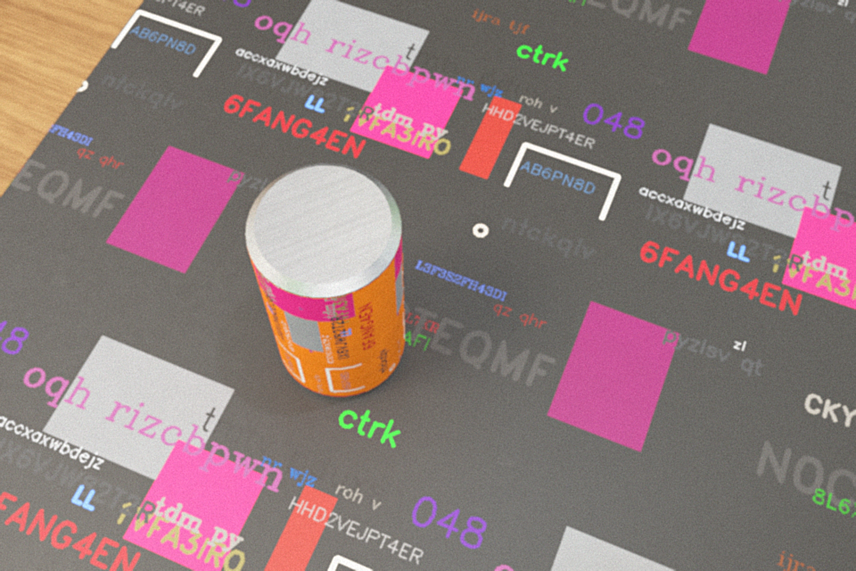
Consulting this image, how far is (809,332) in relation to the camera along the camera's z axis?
534 mm

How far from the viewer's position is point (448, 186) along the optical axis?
1.885ft

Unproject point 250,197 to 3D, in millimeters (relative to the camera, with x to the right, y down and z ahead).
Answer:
(-101, -50, 570)

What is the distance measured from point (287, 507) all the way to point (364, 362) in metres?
0.082

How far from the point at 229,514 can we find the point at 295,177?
0.564 ft

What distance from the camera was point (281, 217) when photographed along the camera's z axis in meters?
0.422

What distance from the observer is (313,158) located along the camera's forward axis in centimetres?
58.3

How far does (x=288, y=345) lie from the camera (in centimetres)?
47.2

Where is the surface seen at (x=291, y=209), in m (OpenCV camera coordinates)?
(-0.058, -0.032, 0.424)

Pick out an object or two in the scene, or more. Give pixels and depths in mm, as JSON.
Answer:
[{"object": "can", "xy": [331, 276], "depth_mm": 410}]

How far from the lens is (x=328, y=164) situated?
437 millimetres

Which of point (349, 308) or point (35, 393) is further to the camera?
point (35, 393)

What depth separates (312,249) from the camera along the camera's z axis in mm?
415

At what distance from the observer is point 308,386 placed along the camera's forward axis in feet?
1.671

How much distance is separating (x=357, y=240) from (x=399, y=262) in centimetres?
2.5

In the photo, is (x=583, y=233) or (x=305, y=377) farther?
(x=583, y=233)

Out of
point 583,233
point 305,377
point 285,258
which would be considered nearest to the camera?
point 285,258

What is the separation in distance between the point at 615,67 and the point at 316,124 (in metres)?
0.187
